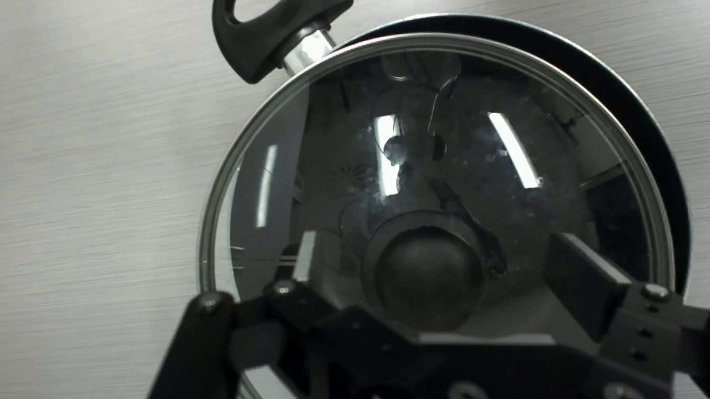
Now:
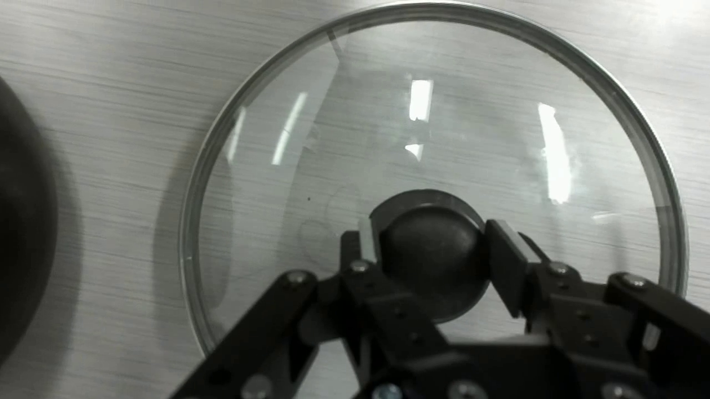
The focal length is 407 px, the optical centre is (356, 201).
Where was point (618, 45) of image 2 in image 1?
out of view
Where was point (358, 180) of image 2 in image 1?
out of view
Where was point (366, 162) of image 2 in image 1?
out of view
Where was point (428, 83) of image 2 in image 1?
out of view
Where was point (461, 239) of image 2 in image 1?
moved
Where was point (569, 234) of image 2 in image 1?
out of view
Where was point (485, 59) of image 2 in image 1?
out of view
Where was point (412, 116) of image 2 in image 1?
out of view
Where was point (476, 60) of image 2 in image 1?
out of view
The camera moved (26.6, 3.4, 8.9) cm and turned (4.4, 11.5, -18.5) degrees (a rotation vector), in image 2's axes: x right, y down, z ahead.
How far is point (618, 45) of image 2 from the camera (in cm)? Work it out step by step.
Match in image 1: out of view, so can't triangulate
Estimated depth ≈ 25.5 cm
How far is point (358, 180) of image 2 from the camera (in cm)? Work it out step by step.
Match in image 1: out of view, so can't triangulate
Estimated depth ≈ 25.0 cm
